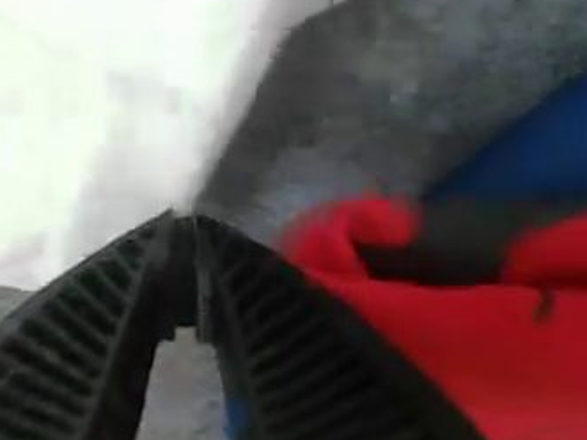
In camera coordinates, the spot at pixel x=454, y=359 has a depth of 12 cm.
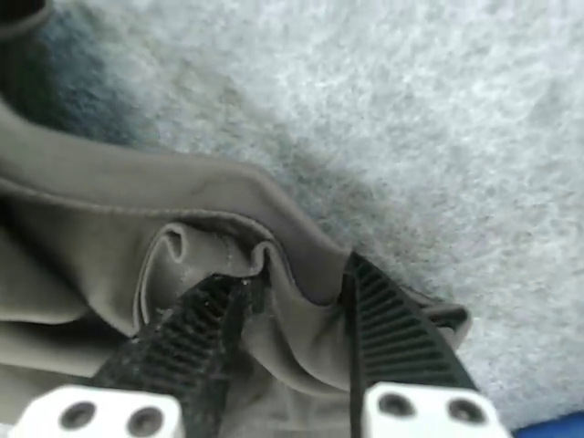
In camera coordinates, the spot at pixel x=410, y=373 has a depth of 8 cm.
